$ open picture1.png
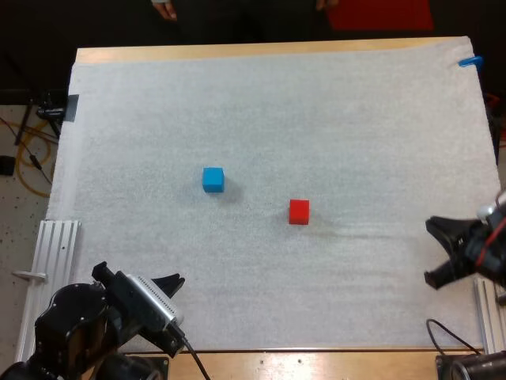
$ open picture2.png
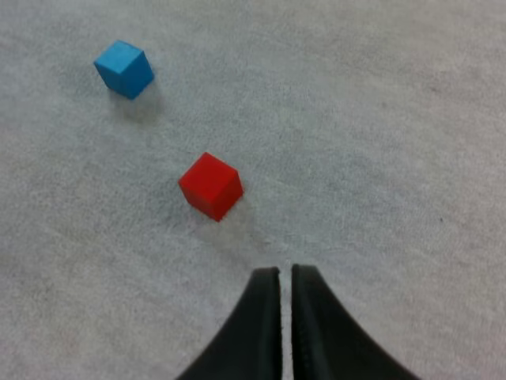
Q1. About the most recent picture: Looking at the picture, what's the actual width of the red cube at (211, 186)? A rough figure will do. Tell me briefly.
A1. 5 cm wide.

